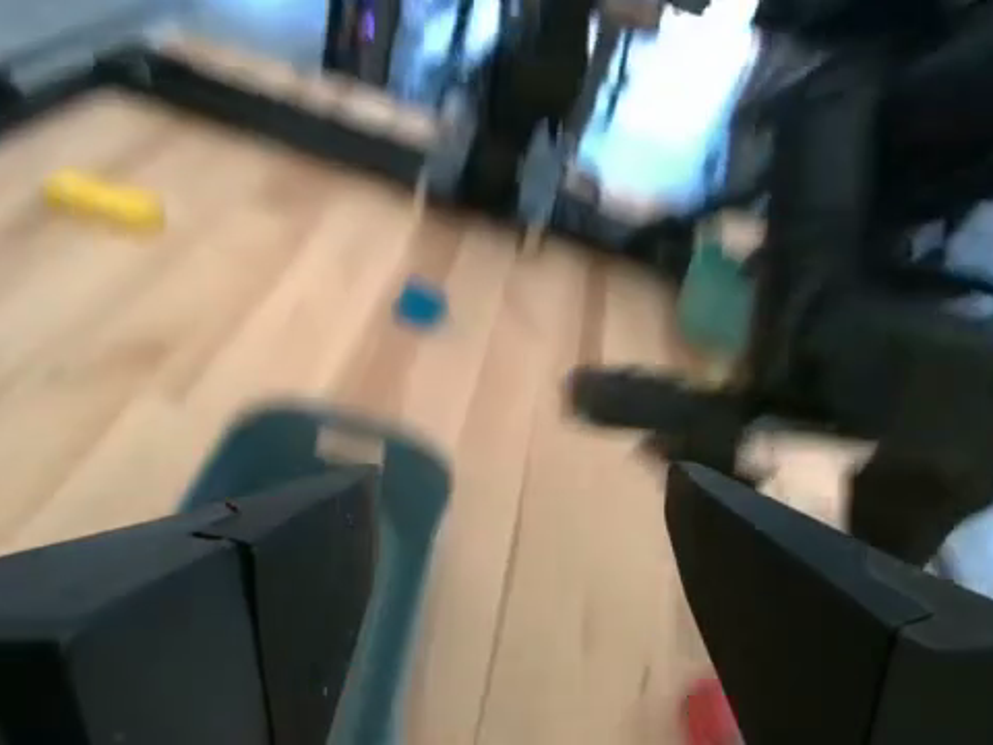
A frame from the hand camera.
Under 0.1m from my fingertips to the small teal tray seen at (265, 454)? nope
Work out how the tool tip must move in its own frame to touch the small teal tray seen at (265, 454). 0.104m to the left, then 0.086m down, then 0.189m forward
